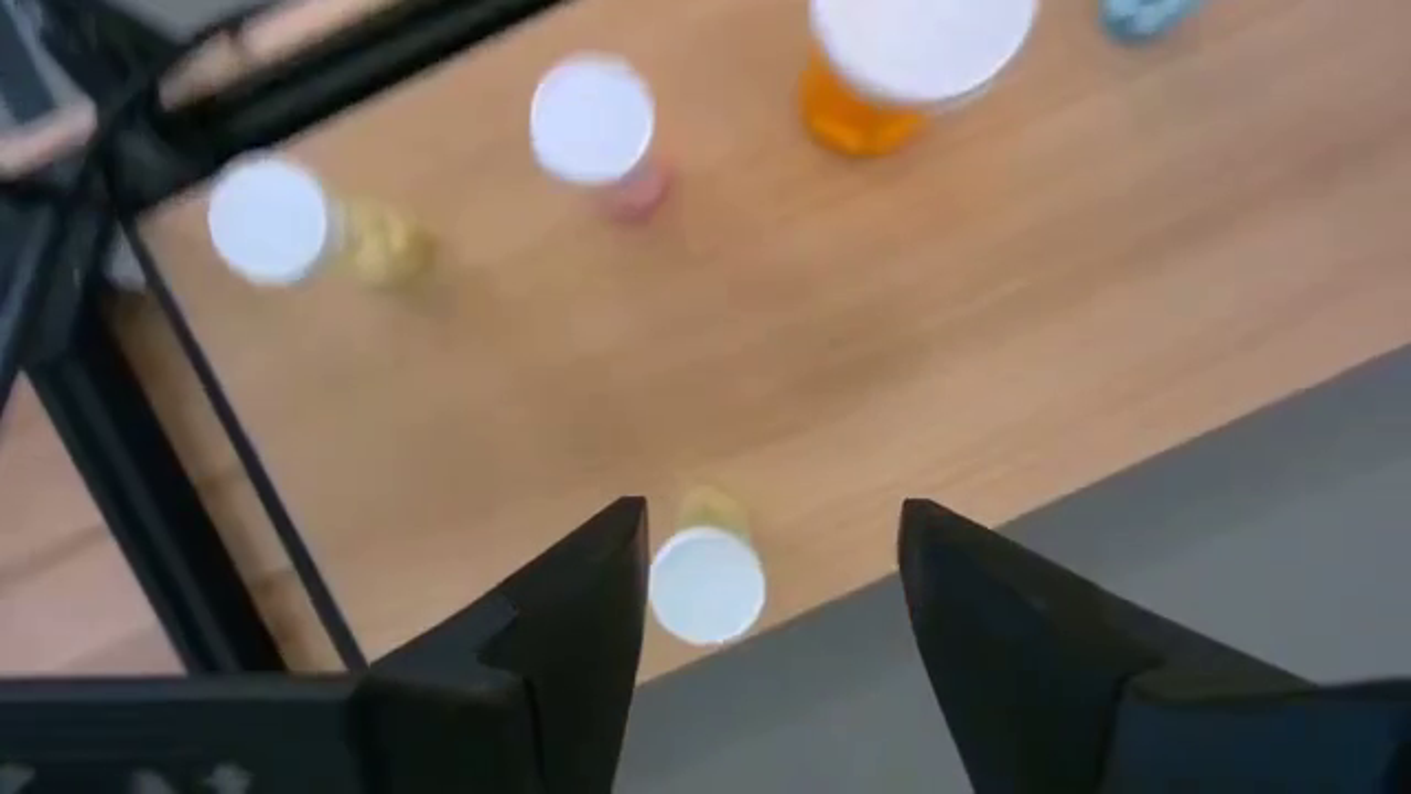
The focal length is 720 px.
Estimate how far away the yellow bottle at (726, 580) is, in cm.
16.1
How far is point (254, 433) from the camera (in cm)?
22.3
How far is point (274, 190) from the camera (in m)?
0.153
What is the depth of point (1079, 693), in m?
0.062
